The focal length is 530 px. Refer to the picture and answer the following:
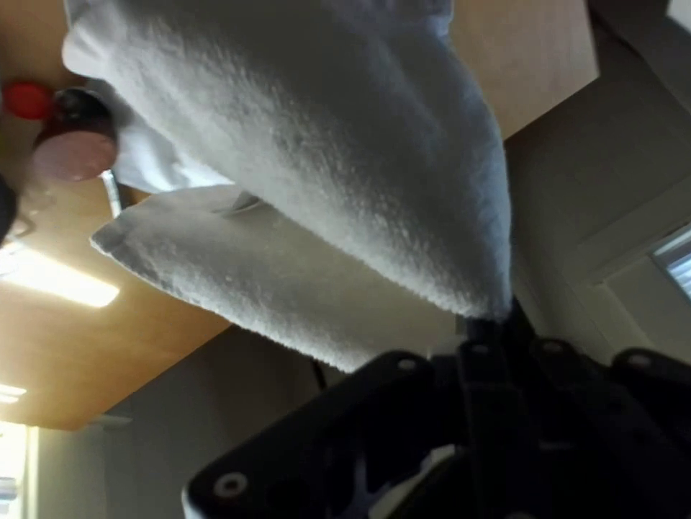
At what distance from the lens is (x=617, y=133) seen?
1.25 metres

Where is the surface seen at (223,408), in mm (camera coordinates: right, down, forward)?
(-288, 355, 1290)

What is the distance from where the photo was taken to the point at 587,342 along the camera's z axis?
1.21 meters

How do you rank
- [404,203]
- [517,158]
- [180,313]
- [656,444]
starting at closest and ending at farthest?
[656,444] → [404,203] → [180,313] → [517,158]

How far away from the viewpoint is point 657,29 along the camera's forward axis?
4.017ft

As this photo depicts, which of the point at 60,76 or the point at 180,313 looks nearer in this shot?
the point at 60,76

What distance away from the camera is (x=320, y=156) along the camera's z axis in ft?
0.51

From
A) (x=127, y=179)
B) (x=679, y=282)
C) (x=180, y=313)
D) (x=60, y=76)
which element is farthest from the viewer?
(x=679, y=282)

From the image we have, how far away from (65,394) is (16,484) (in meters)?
0.32

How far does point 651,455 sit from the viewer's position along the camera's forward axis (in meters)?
0.08

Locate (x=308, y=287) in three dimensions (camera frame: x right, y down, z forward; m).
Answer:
(-0.013, 0.010, 0.197)

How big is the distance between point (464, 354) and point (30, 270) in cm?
57.9

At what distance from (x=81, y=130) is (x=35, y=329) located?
338 mm

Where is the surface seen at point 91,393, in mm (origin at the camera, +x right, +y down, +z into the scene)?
(-370, 198, 814)

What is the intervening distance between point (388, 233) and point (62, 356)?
696 millimetres

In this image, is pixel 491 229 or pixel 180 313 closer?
pixel 491 229

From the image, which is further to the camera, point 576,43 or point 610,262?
point 610,262

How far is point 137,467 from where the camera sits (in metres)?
1.22

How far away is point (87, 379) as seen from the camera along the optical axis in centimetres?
77.8

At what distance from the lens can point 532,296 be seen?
51.06 inches

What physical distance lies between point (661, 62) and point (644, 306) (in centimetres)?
58.3

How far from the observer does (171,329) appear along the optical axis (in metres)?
0.74

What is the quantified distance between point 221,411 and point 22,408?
543 millimetres
